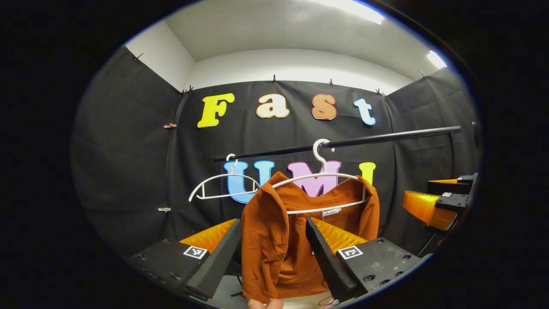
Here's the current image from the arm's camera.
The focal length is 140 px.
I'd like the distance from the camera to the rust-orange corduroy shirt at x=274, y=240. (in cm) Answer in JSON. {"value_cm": 25.2}
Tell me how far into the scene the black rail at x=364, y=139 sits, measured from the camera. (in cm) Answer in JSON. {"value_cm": 25.2}
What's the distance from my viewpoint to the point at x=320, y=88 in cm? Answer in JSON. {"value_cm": 95.5}
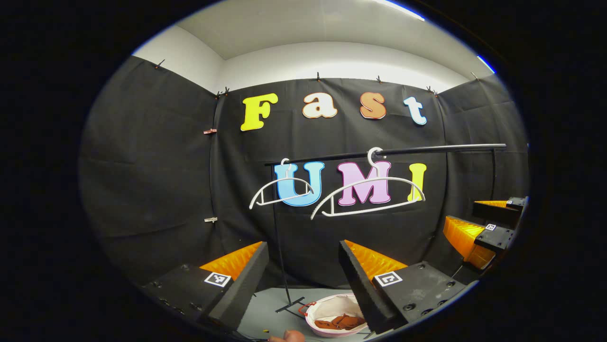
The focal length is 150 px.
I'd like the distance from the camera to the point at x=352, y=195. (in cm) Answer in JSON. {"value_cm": 95.5}
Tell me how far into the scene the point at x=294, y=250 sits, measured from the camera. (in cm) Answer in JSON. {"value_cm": 103.8}
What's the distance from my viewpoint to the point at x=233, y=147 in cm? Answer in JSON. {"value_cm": 106.2}
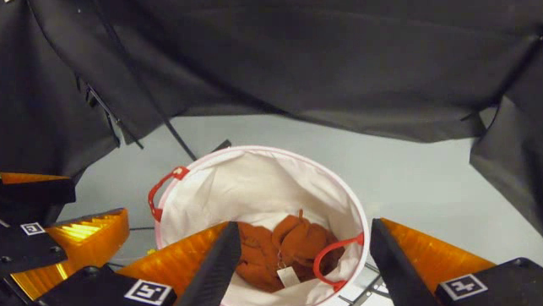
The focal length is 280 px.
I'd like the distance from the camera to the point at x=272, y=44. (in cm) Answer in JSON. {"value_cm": 77.3}
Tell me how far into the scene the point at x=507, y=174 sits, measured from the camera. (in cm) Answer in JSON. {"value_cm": 91.7}
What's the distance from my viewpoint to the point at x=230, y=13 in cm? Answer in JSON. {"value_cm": 67.0}
